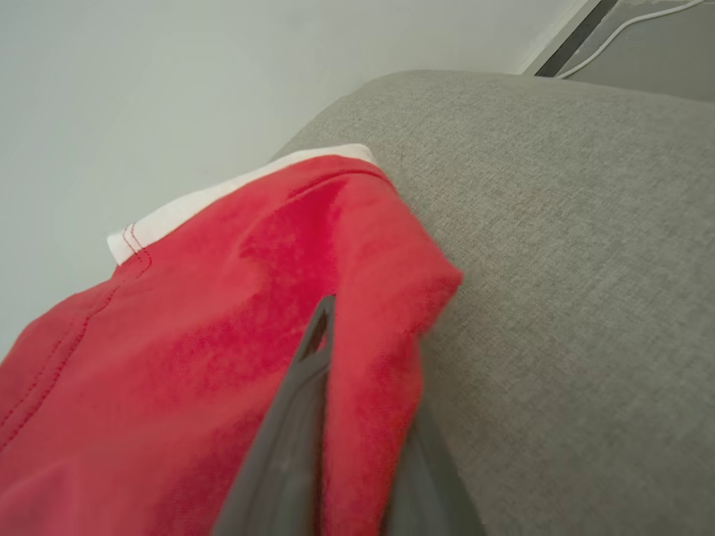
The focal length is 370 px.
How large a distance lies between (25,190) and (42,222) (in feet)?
0.099

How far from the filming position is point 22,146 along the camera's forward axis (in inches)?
11.93

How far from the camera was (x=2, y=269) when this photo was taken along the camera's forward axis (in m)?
0.334

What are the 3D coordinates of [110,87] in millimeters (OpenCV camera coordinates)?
(-205, -149, 313)

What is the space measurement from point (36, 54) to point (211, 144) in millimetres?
140

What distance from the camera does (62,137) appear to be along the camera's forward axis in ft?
1.025

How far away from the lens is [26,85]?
288 millimetres

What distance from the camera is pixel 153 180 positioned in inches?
14.02

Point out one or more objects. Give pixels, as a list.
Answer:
- grey cushion (631,298)
- garment (221,336)

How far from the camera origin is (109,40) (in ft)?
0.984

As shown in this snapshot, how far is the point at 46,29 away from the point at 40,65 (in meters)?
0.027

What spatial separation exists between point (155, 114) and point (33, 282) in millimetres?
201

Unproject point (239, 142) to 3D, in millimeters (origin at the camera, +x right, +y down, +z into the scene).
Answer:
(-118, -125, 378)

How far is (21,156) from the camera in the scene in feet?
1.004

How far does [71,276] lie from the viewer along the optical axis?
0.362 meters
